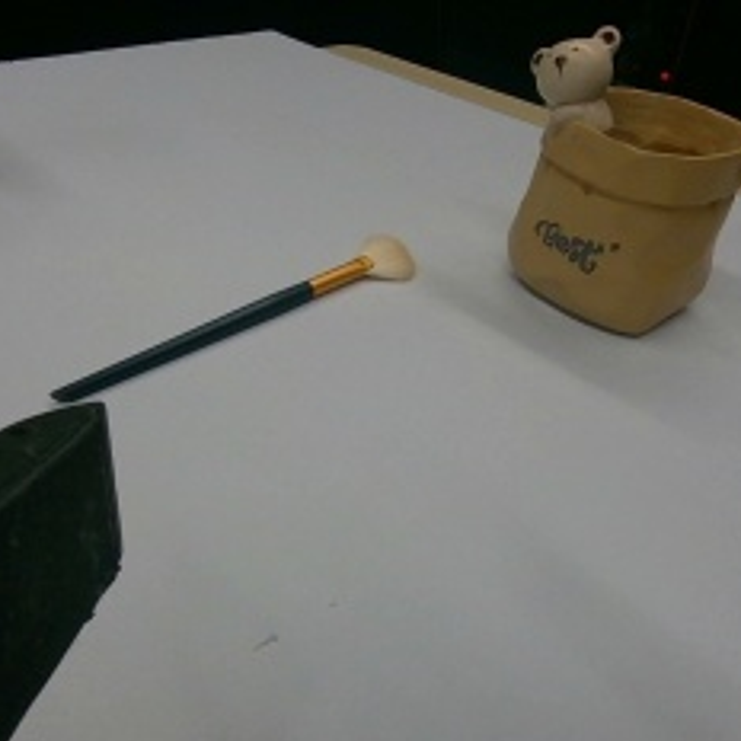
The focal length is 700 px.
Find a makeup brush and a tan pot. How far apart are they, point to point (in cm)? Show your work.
Makeup brush: pixel (384, 263), depth ≈ 30.9 cm
Tan pot: pixel (634, 183), depth ≈ 24.6 cm
Offset across the image ≈ 9.1 cm
Depth offset = 30.9 − 24.6 = 6.3 cm
Total distance = √(offset across the image² + depth offset²) = √(9.1² + 6.3²) = 11.1 cm
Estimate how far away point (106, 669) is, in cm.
16.1
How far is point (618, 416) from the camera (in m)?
0.242
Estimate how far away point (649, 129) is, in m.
0.294
